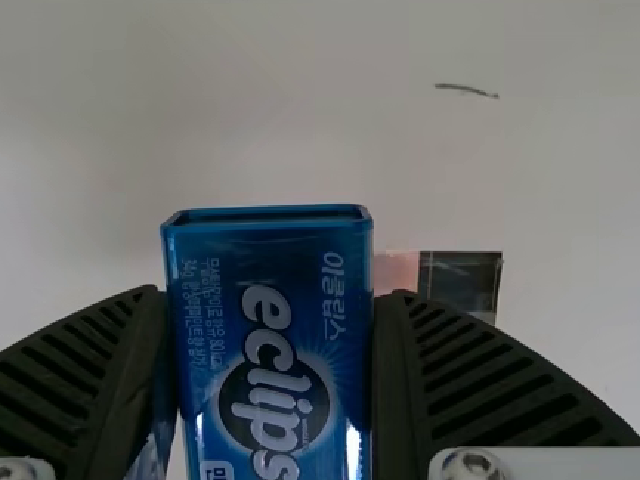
lens-to-spot at (150,372) distance: 96 millimeters
depth at the spot at (308,25): 178 millimeters
relative depth the spot at (117,163) wrt the blue box near (269,403): 67 millimeters
further back: the spot at (498,393) or the spot at (487,144): the spot at (487,144)
3D distance between the blue box near (269,403) and the spot at (52,77): 121 millimeters
lens-to-spot at (324,164) distance: 191 millimeters
